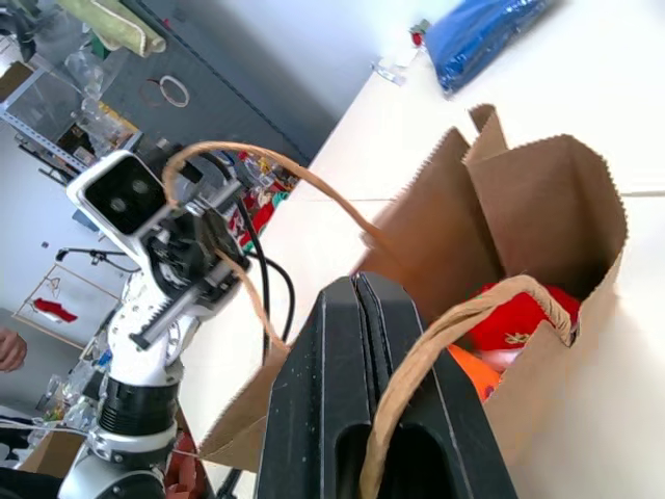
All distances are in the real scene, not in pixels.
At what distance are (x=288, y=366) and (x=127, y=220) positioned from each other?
0.217 metres

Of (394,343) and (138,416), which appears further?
(138,416)

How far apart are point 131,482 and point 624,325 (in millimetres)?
343

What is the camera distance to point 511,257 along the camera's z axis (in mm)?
230

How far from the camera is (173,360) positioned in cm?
30.5

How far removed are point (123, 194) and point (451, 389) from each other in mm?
237

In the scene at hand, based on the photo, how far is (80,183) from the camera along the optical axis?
0.234m

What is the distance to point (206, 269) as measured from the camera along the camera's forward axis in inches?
9.38

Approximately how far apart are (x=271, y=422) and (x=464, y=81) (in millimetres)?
576

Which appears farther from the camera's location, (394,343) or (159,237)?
(159,237)

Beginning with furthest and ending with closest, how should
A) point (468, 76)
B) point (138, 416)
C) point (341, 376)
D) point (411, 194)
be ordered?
point (468, 76)
point (138, 416)
point (411, 194)
point (341, 376)

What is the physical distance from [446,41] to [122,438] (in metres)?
0.601

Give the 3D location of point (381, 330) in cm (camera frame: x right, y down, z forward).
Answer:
(0.9, 1.4, 6.9)

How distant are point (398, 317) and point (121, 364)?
0.934 ft

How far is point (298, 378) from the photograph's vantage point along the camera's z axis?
0.206 ft

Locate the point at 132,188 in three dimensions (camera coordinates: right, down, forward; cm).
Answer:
(-11.8, -3.5, 24.8)

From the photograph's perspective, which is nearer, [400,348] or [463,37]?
[400,348]

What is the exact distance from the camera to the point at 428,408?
57 mm

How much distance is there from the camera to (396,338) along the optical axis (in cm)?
6.6

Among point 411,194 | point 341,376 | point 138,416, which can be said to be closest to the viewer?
point 341,376

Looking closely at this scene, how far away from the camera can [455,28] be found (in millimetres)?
565

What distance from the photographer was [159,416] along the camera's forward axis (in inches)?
12.20

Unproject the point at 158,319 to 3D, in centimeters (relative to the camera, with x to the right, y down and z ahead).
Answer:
(-11.0, 4.7, 26.5)
